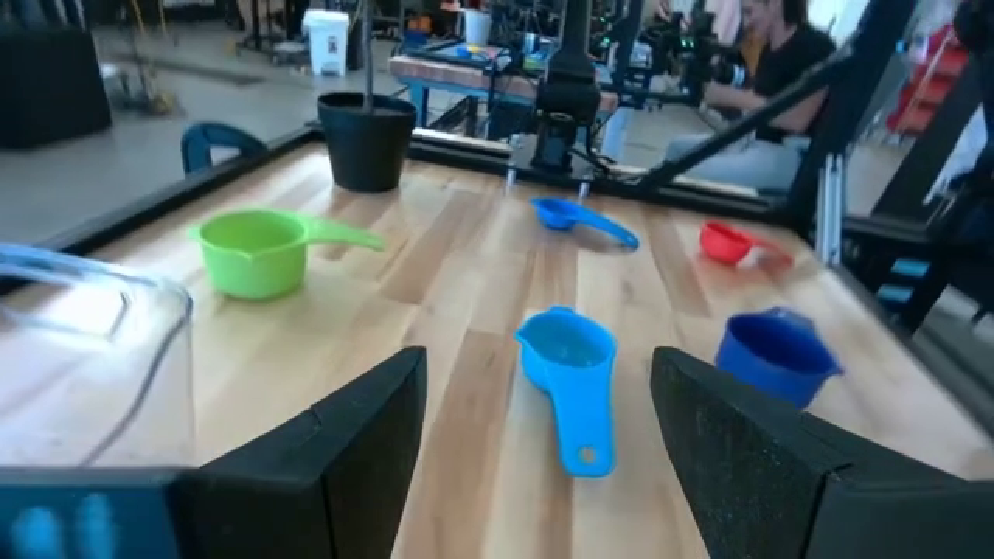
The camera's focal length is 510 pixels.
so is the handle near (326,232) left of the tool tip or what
Yes.
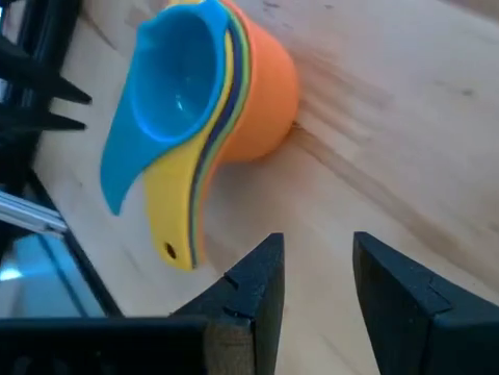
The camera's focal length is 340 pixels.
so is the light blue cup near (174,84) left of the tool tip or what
Yes.
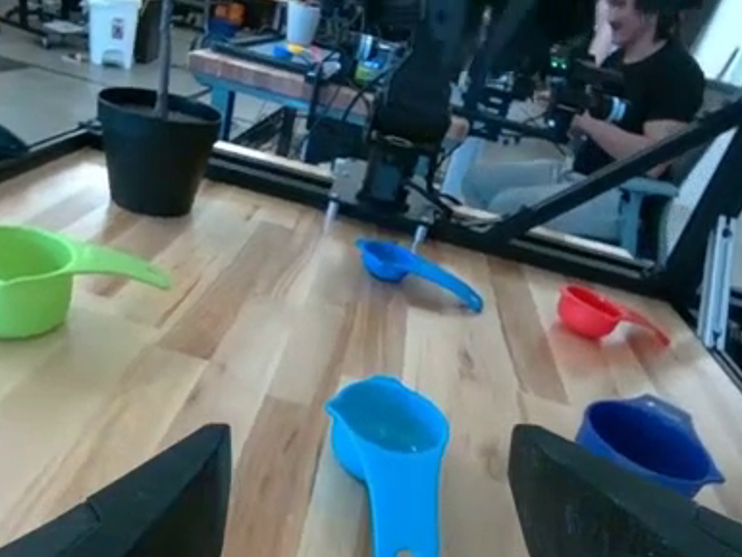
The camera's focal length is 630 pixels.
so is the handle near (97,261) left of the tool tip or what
Yes.
